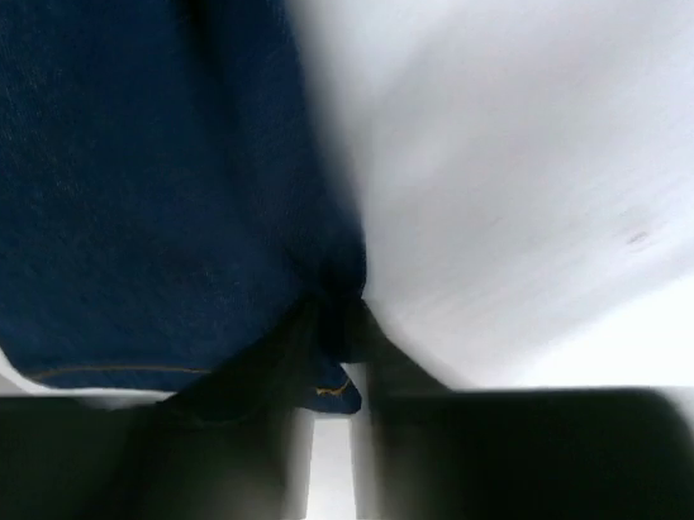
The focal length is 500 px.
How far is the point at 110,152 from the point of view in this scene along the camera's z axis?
0.465 ft

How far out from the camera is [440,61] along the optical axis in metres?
0.106

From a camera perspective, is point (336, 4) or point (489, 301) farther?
point (489, 301)

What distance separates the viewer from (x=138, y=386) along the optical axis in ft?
0.711

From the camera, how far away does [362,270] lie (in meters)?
0.146

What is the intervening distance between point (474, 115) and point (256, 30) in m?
0.052

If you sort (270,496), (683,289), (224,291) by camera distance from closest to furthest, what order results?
(270,496) → (683,289) → (224,291)

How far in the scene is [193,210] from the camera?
14.9 cm

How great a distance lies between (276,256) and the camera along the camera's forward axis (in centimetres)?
15.0

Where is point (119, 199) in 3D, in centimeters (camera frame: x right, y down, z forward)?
(-7.1, -1.9, 15.3)

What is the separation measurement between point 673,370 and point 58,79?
0.596ft

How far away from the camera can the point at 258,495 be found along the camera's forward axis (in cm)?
6.4

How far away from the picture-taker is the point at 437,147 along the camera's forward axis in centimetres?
11.7

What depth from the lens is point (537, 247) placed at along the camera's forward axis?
12.4 cm

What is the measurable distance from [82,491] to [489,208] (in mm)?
108

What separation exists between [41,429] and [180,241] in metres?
0.131

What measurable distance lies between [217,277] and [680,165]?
13.2 centimetres

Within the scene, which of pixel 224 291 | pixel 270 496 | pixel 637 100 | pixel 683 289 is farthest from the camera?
pixel 224 291

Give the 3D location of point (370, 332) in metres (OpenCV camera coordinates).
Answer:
(0.005, 0.016, 0.110)

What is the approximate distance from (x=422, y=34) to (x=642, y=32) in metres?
0.042

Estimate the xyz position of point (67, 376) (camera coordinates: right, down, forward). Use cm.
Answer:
(-12.7, 5.3, 22.5)

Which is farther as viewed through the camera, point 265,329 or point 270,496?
point 265,329

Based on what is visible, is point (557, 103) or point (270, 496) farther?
point (557, 103)
